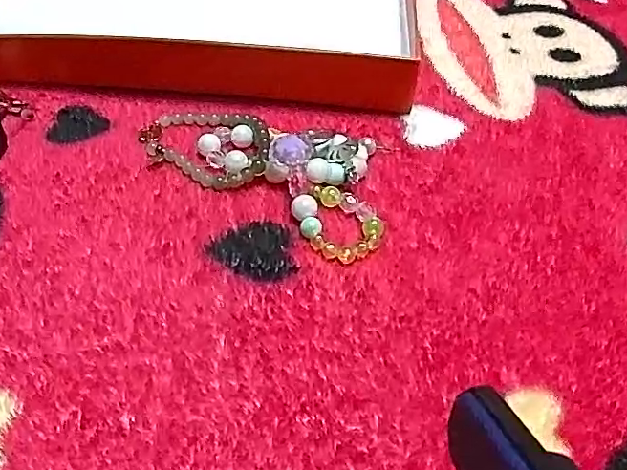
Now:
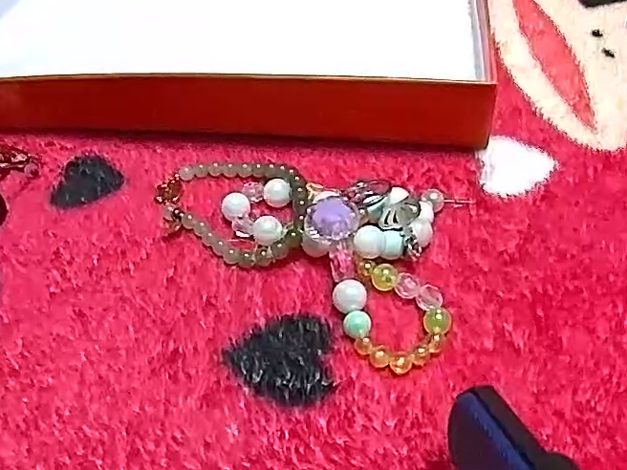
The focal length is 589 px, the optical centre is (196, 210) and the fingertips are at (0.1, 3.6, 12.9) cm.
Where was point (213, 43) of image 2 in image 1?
[182, 23]
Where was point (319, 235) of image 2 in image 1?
[280, 163]
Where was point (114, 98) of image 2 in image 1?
[102, 57]
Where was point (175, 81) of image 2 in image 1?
[157, 45]
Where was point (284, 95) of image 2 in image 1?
[249, 60]
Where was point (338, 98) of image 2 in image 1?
[294, 66]
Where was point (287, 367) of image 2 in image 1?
[258, 256]
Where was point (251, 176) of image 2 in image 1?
[220, 123]
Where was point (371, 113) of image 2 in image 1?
[320, 79]
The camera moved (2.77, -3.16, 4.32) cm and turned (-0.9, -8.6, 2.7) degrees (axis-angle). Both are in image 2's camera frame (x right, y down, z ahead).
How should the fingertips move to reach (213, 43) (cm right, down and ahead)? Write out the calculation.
Match in image 1: (182, 23)
Lens distortion: small
With the camera's turn undone = (182, 23) rotated by (0.9, 8.6, -2.7) degrees = (262, 10)
Shift in x = 262 − 213 = 49 px
Pixels from centre = 262 − 196 = 66 px
Depth = (focal length × move right − pixels from centre × move ahead) ÷ shift = (589 × 2.77 − 66 × 4.32) ÷ 49 = (1631.53 − 285.12) ÷ 49 = 1346.41 ÷ 49 = 27.5 cm
Right of the camera ≈ 0.8 cm
Down from the camera ≈ -8.1 cm
From the fingertips = (right, down, depth) − fingertips = (0.8, -8.1, 27.5) − (0.1, 3.6, 12.9) = (0.7, -11.7, 14.6) cm
Would closing now pinch that exact spot? no
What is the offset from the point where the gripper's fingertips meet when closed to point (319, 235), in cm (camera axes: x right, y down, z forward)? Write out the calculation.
Match in image 1: (280, 163)
Lens distortion: small
With the camera's turn undone = (280, 163) rotated by (0.9, 8.6, -2.7) degrees = (370, 146)
Shift in y = 146 − 235 = -89 px
Pixels from centre = 146 − 210 = -64 px
Depth = (focal length × move down − pixels from centre × move ahead) ÷ shift = (589 × (-3.16) − (-64) × 4.32) ÷ (-89) = (-1861.24 − (-276.48)) ÷ (-89) = -1584.76 ÷ (-89) = 17.8 cm
Right of the camera = (x − centre x) × depth ÷ focal length = (319 − 196) × 17.8 ÷ 589 = 3.7 cm
Down from the camera = (y − centre y) × depth ÷ focal length = (235 − 210) × 17.8 ÷ 589 = 0.8 cm
From the fingertips = (right, down, depth) − fingertips = (3.7, 0.8, 17.8) − (0.1, 3.6, 12.9) = (3.6, -2.8, 4.9) cm
Would closing now pinch that exact spot? no
